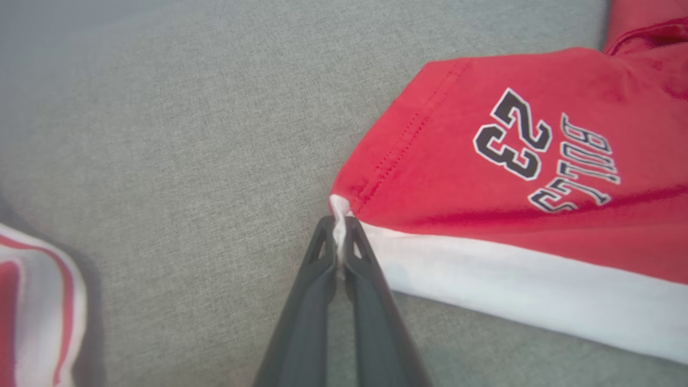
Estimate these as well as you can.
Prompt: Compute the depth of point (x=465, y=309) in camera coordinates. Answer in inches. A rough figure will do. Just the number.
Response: 4

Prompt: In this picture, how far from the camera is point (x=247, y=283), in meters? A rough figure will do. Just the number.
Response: 0.11

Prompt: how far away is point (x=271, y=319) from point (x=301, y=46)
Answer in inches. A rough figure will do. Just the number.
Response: 6

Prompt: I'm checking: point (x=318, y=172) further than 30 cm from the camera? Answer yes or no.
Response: No

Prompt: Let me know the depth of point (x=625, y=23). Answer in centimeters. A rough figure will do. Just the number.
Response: 16

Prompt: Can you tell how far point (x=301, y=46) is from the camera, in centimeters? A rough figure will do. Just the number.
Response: 16

